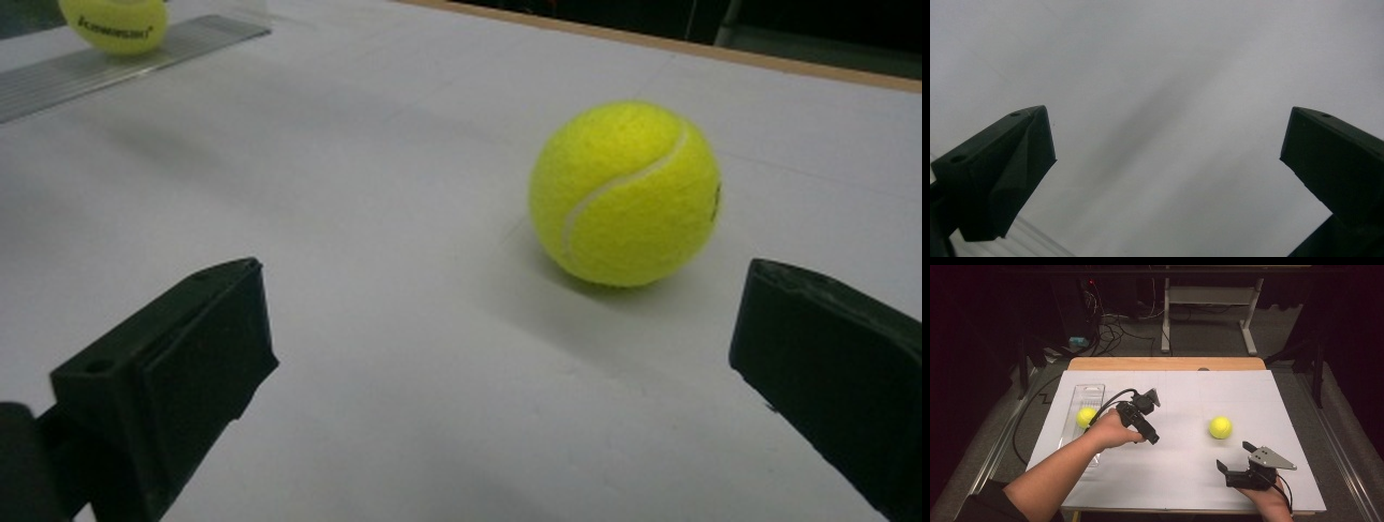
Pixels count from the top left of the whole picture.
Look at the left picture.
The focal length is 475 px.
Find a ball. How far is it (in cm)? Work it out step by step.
Position in the image: (622, 194)
Edges: (529, 193), (718, 193)
Size in pixels = 718 - 529 = 189 px
True size ≈ 6.0 cm
Depth = focal length * true size / size in pixels = 475 * 6.0 / 189 = 15.1 cm
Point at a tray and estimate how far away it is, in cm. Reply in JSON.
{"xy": [131, 60], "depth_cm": 36.8}
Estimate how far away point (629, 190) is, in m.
0.142
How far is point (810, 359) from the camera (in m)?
0.074
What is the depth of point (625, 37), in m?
0.427
